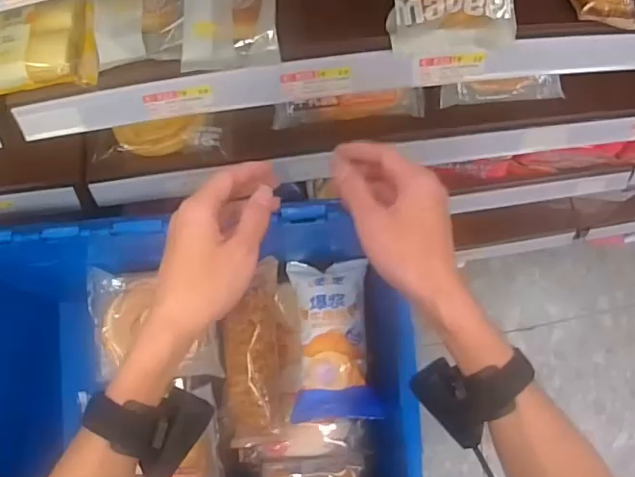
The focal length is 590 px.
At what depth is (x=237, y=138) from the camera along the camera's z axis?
2.324 feet

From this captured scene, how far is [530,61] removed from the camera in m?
0.52

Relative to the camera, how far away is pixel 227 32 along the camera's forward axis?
0.46 m

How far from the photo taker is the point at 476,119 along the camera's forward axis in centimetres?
73.1

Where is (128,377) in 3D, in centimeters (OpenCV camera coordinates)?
(-11.7, 8.9, 35.2)

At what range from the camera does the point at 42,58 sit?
46.1 cm

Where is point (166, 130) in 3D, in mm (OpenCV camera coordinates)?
(-186, -133, 704)

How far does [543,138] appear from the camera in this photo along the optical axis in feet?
2.48

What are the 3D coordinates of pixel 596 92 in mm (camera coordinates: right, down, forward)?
(395, -196, 745)

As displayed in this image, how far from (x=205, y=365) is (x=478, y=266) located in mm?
916

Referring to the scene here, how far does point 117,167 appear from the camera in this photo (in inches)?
28.08

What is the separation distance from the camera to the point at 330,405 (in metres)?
0.70

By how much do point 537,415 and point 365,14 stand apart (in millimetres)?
361

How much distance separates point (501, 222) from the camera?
144.3 cm
